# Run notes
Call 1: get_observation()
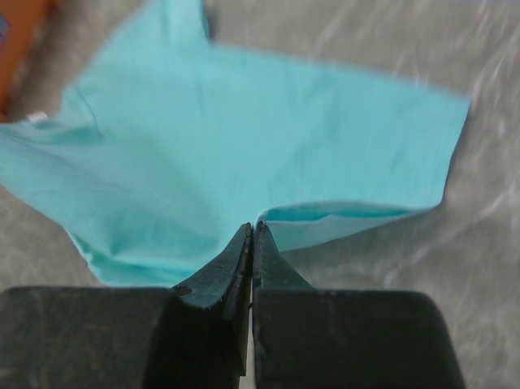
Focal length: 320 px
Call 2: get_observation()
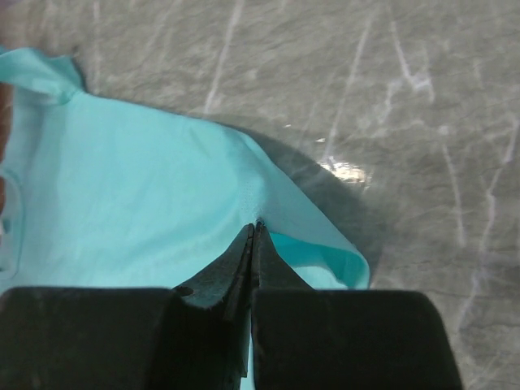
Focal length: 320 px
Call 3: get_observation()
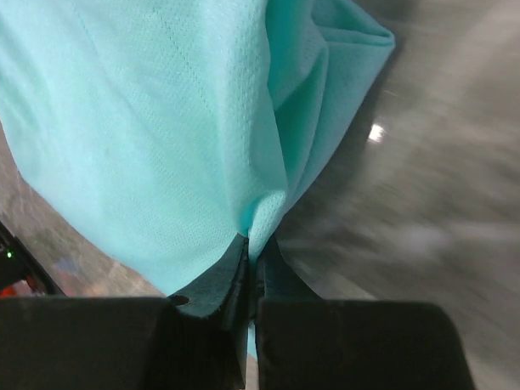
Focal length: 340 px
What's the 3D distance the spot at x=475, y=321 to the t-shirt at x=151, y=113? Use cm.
I get 15.2cm.
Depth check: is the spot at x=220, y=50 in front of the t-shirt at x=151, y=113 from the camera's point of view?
Yes
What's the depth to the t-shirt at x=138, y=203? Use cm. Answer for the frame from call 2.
It's about 32.1cm away.
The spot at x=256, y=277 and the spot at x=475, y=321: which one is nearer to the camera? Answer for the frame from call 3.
The spot at x=256, y=277 is closest.
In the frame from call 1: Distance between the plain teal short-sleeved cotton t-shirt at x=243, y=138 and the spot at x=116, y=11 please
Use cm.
~35.6cm
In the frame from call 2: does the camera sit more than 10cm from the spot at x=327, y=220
Yes
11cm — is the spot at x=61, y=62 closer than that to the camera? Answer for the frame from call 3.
No
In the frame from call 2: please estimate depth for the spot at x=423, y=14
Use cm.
The depth is 17.9cm.
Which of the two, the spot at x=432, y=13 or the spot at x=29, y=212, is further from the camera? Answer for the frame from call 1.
That would be the spot at x=29, y=212.
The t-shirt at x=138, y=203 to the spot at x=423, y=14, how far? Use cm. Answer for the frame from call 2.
Roughly 28.3cm in a straight line.
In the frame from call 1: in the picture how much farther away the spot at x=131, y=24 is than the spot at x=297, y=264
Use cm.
14.3cm, approximately.
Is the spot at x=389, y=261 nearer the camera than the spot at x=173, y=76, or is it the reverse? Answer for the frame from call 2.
The spot at x=389, y=261 is nearer.
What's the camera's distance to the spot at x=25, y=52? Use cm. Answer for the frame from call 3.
Its depth is about 21.1cm.
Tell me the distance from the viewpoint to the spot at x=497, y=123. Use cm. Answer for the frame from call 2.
The depth is 16.1cm.
